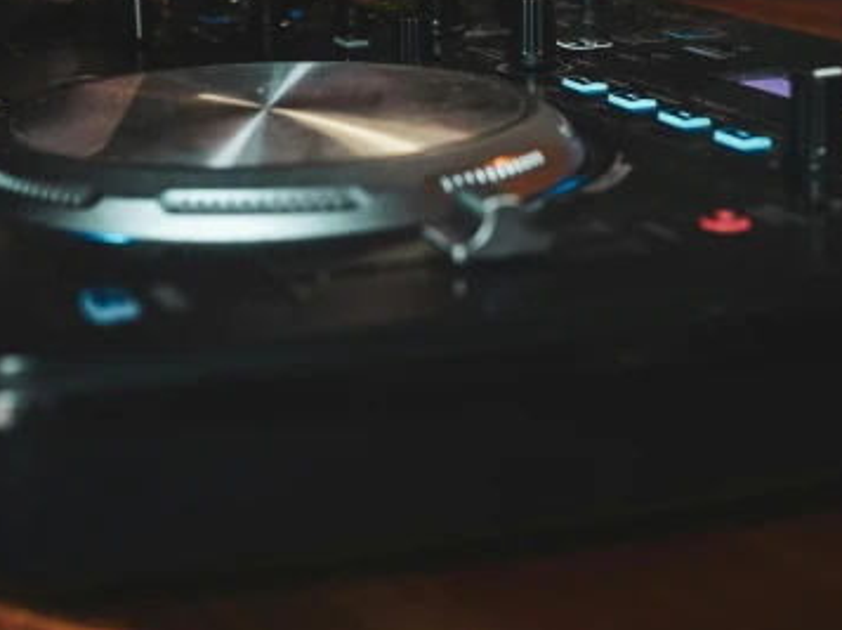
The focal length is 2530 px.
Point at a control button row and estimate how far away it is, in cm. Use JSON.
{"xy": [668, 114], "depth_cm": 64.3}
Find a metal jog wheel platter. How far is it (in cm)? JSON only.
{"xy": [262, 152], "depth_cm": 59.3}
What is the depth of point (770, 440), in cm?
55.3
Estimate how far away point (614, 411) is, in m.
0.539
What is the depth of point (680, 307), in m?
0.538
